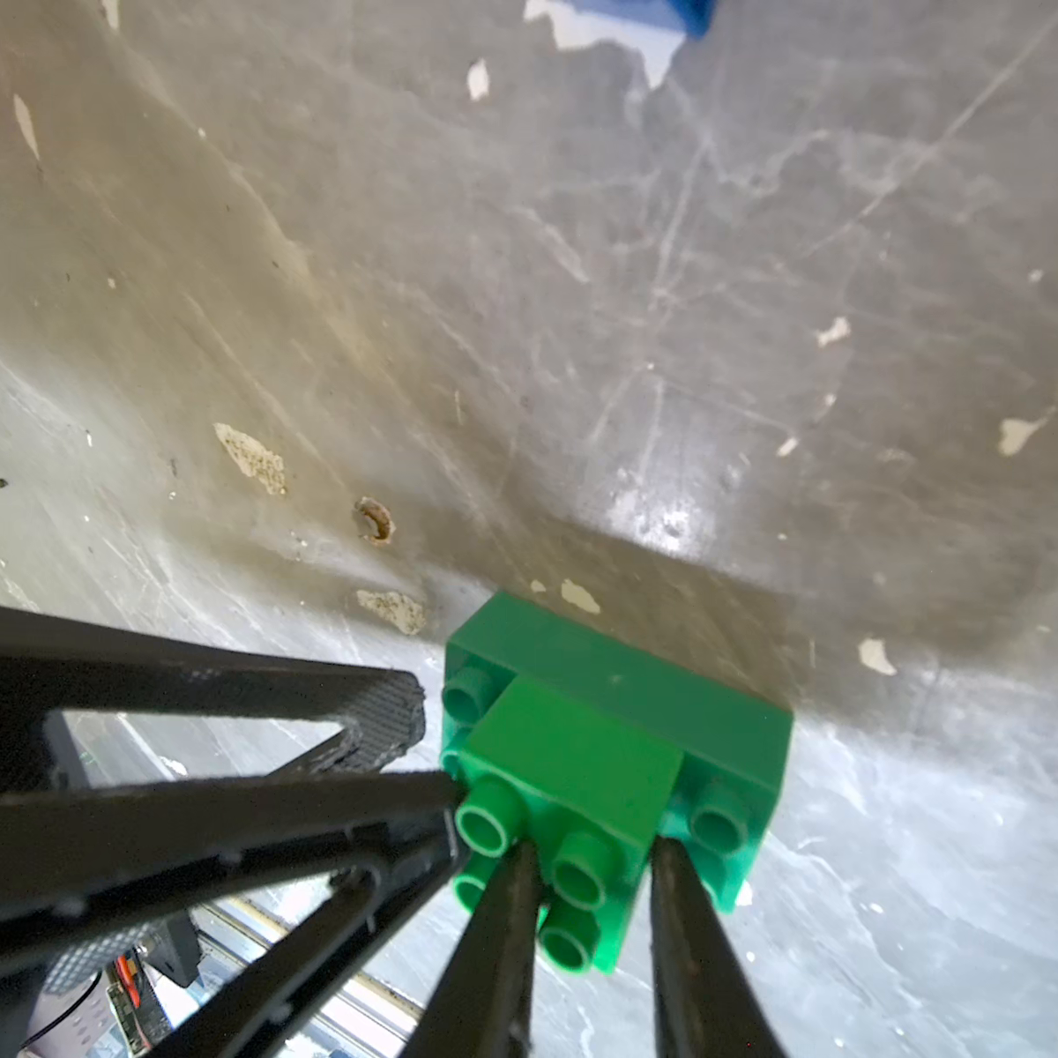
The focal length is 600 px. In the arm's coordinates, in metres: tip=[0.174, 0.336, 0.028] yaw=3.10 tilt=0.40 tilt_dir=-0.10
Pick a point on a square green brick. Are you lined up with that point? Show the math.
Square green brick: pixel (577, 759)
Where the gripper would land: (585, 872)
Error right in the image: about -0.003 m
Error up in the image: about 0.019 m
Image right, in the arm's axes = (cos(yaw), sin(yaw)) = (cos(3.10), sin(3.10)) = (-0.999, 0.042)
Image up, in the arm's axes = (-sin(yaw), cos(yaw)) = (-0.042, -0.999)
Move = error right * image right + error up * image up = -0.003 * (-0.999, 0.042) + 0.019 * (-0.042, -0.999) = (0.002, -0.019) m
New position = tip + move = (0.174, 0.336) + (0.002, -0.019) = (0.176, 0.317) m
Length of the move = sqrt(0.002^2 + (-0.019)^2) = 0.019 m
Lined up (within 0.02 m)? 0.019 < 0.02, so yes
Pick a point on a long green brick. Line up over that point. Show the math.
Long green brick: pixel (622, 679)
Where the gripper would land: (585, 872)
Error right in the image: about -0.001 m
Error up in the image: about 0.023 m
Image right, in the arm's axes = (cos(yaw), sin(yaw)) = (cos(3.10), sin(3.10)) = (-0.999, 0.042)
Image up, in the arm's axes = (-sin(yaw), cos(yaw)) = (-0.042, -0.999)
Move = error right * image right + error up * image up = -0.001 * (-0.999, 0.042) + 0.023 * (-0.042, -0.999) = (0.000, -0.023) m
New position = tip + move = (0.174, 0.336) + (0.000, -0.023) = (0.174, 0.313) m
Length of the move = sqrt(0.000^2 + (-0.023)^2) = 0.023 m
Lined up already (within 0.02 m)? 0.023 >= 0.02, so no
